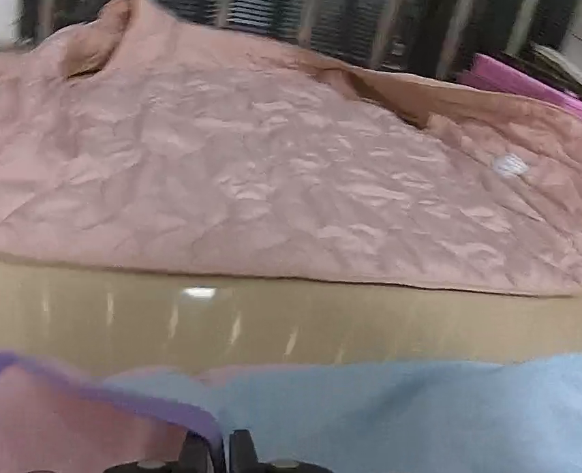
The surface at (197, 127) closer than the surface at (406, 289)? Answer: No
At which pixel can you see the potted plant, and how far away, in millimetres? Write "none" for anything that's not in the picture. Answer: none
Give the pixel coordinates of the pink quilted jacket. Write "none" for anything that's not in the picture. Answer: (221, 174)
